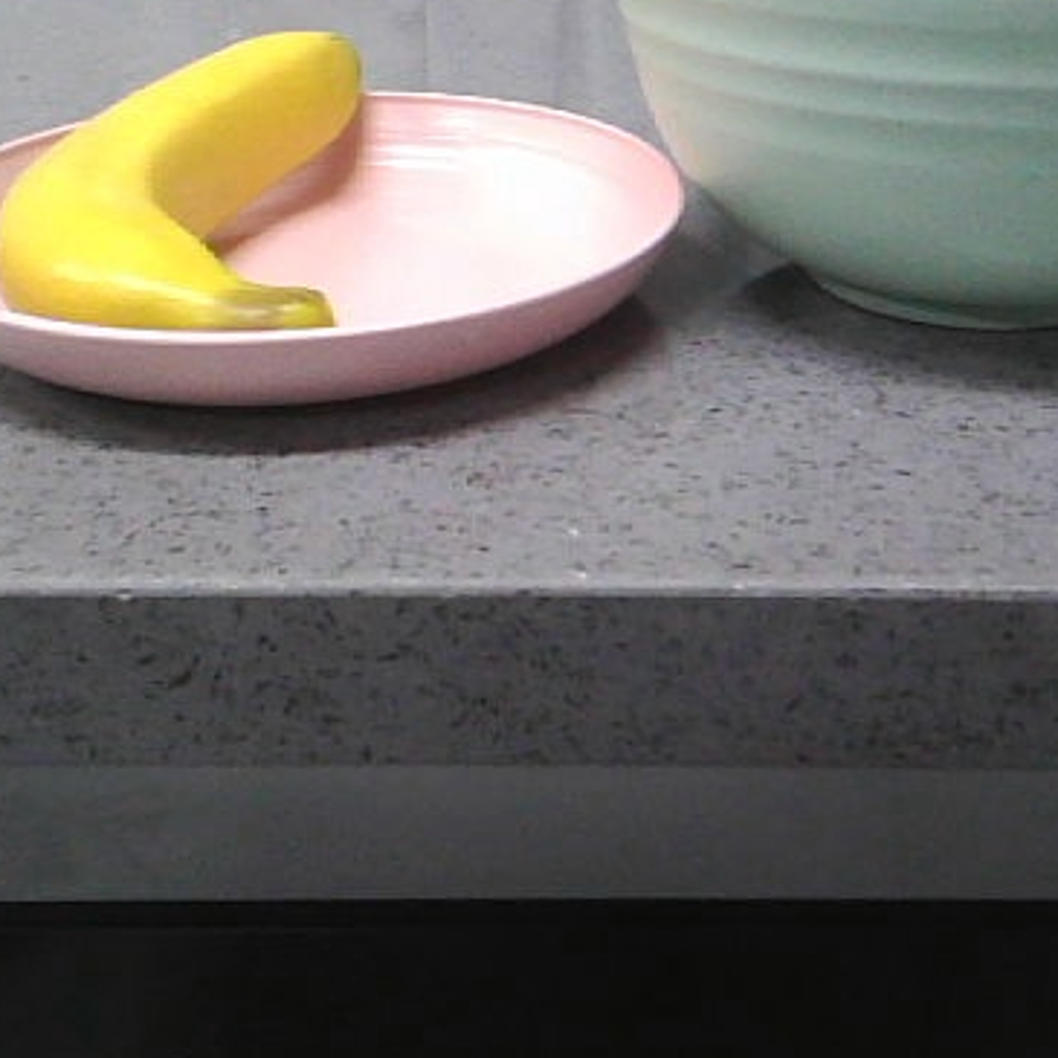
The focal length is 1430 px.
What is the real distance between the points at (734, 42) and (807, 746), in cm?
14.6
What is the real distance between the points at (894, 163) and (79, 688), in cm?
18.9
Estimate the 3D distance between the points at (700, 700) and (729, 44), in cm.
13.8
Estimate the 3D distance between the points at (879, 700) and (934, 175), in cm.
10.7
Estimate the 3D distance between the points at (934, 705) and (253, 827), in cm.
14.2
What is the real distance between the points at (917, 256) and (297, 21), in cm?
61.7
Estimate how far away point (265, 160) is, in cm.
39.4
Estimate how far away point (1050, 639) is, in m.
0.254
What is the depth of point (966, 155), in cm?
28.8
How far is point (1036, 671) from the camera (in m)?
0.256
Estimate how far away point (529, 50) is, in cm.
85.0
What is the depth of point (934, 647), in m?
0.254
